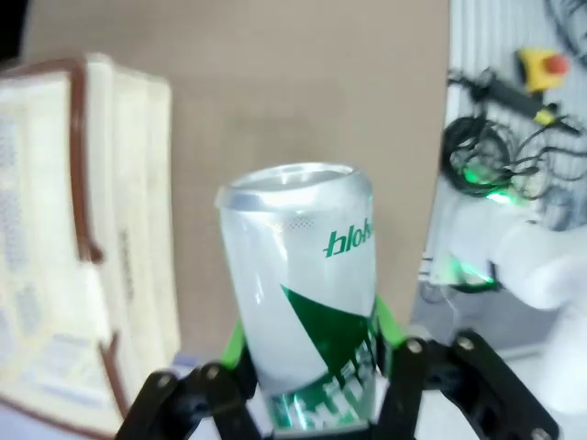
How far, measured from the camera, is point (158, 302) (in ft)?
1.207

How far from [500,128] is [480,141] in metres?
0.053

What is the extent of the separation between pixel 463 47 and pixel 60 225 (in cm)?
71.5

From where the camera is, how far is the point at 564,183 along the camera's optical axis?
21.27 inches

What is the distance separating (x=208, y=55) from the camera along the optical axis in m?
0.348

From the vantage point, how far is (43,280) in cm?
42.2

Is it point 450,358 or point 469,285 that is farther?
point 469,285

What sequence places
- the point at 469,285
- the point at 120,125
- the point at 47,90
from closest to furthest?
the point at 120,125
the point at 47,90
the point at 469,285

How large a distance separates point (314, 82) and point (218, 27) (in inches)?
5.27

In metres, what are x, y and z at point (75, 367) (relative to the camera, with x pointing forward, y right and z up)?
(0.358, -0.301, -0.195)

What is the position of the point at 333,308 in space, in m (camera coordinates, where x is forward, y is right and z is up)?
(0.098, 0.012, -0.025)

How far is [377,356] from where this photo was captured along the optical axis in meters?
0.117

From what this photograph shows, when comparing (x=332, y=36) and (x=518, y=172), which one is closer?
(x=332, y=36)

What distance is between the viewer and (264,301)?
0.326 ft

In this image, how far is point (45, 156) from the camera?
14.48 inches

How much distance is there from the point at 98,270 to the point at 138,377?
14.4cm

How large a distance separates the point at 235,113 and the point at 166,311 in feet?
0.861

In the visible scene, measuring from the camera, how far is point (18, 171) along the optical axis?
355 millimetres

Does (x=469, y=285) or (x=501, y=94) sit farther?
(x=469, y=285)

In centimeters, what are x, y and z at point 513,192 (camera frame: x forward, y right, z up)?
(48.3, 37.7, 5.6)

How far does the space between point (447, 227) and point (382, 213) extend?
0.219 metres

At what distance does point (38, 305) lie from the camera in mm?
408

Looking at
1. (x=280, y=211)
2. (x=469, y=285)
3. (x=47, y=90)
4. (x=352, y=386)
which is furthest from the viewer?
(x=469, y=285)
